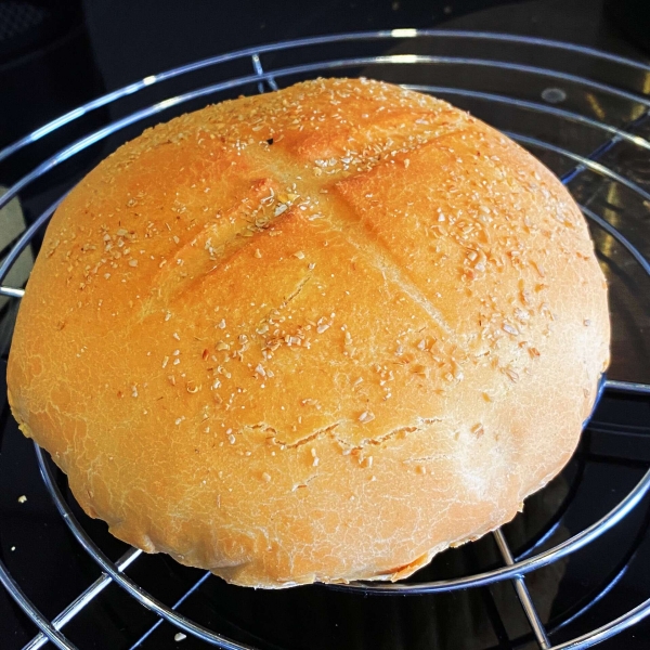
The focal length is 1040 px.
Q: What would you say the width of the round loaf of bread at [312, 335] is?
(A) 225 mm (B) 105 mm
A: A
